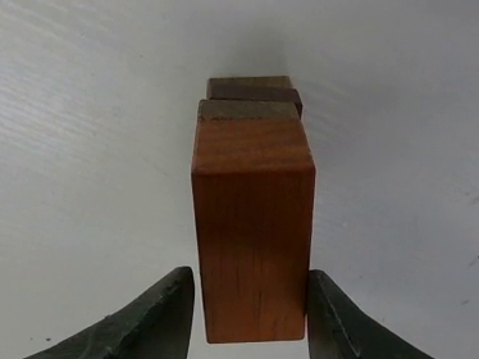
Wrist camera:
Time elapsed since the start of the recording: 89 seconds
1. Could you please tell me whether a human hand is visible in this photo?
No, there is no human hand visible in the photo.
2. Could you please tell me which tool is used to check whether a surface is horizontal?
A spirit level
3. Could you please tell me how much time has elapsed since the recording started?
89 seconds have elapsed since the recording started.
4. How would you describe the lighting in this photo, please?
Rather dim and muted
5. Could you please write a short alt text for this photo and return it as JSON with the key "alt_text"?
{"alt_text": "Reddish-brown wooden block between two black gripper fingers above a pale surface, with more wooden pieces behind it"}
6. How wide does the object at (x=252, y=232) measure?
Roughly 0.029 m
